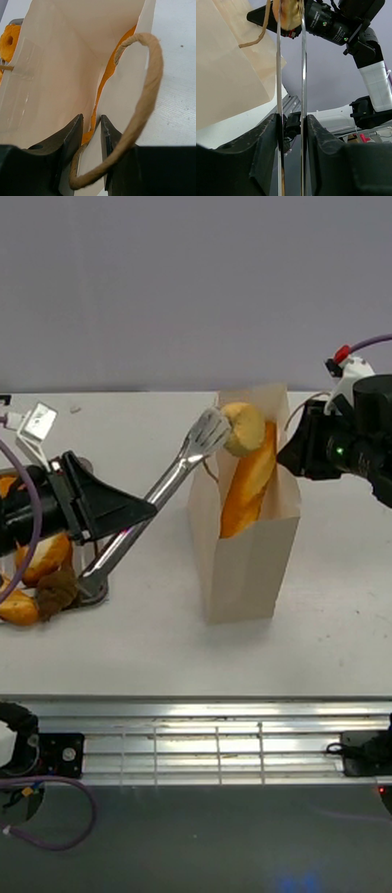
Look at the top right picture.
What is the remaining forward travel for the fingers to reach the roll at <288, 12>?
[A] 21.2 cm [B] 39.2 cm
[A] 21.2 cm
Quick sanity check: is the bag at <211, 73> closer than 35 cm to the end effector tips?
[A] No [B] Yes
[B] Yes
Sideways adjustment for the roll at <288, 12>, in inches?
left by 0.5 in
